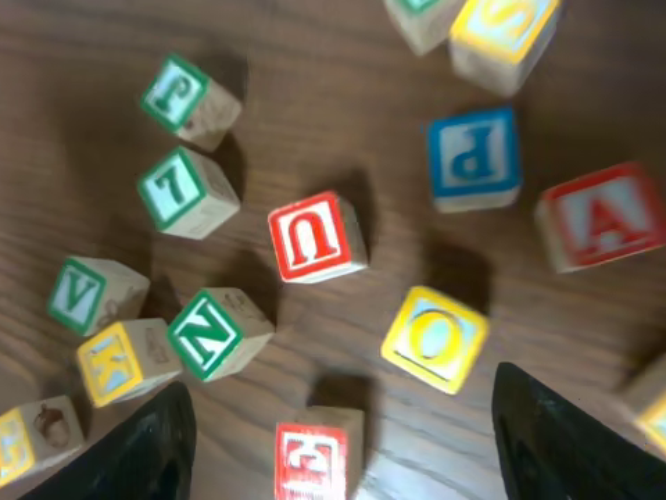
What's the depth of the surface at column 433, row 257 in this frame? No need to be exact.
0.19 m

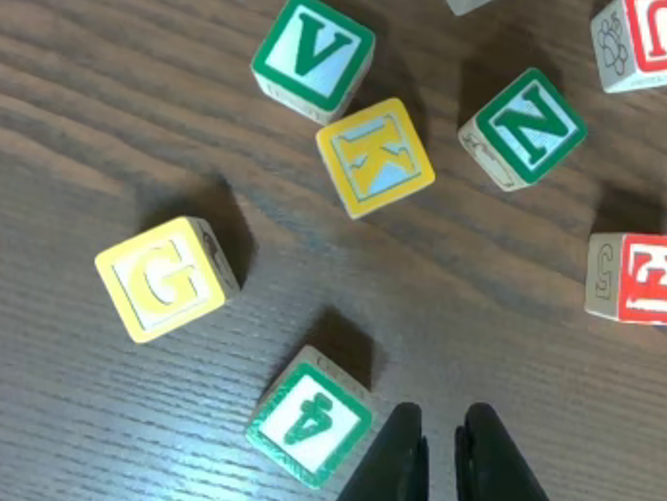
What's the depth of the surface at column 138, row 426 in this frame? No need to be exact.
0.23 m

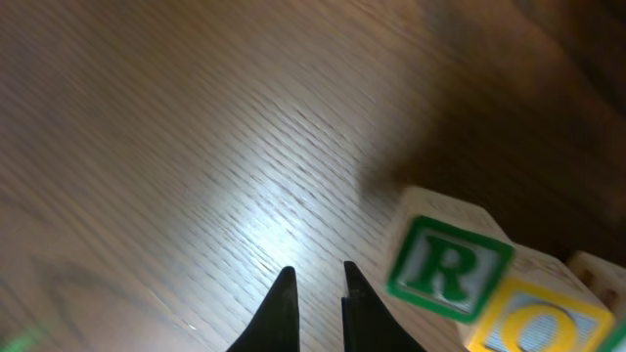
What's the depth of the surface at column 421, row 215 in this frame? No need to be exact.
0.09 m

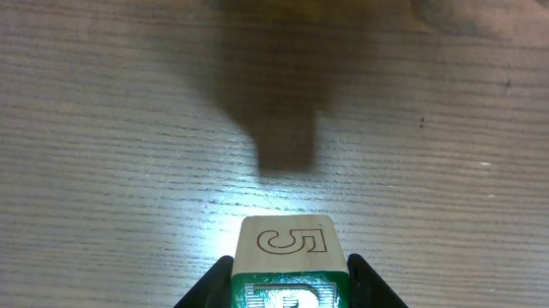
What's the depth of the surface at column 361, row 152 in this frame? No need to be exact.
0.14 m

